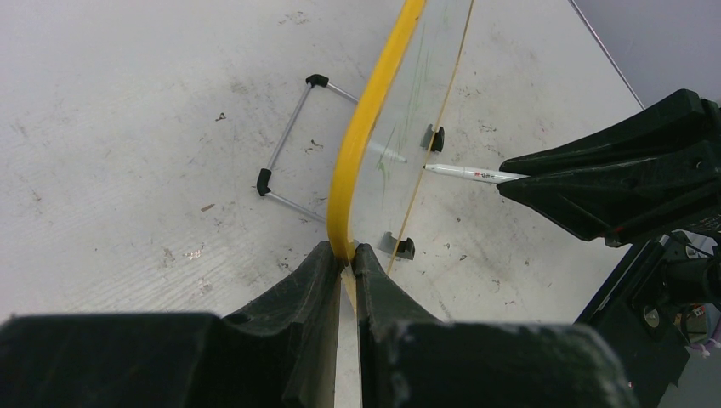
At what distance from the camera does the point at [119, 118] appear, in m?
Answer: 0.323
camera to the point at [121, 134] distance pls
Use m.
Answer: 0.320
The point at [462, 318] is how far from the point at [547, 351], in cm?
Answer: 39.7
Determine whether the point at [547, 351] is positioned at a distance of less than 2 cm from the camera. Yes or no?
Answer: No.
